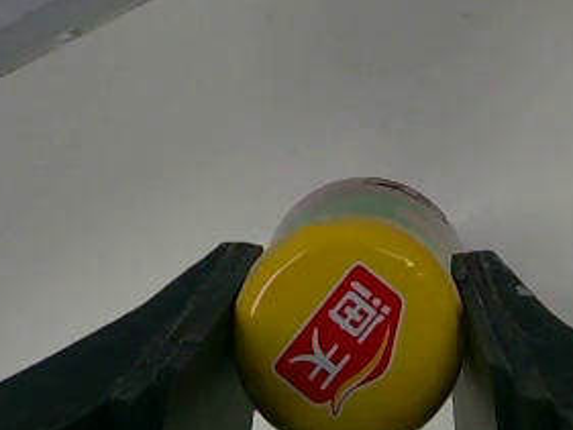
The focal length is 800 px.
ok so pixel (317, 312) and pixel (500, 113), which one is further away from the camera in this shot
pixel (500, 113)
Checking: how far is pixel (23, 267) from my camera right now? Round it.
about 0.41 m
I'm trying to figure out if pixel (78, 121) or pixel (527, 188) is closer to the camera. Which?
pixel (527, 188)
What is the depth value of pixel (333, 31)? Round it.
about 0.40 m
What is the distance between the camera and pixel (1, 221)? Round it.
about 0.42 m
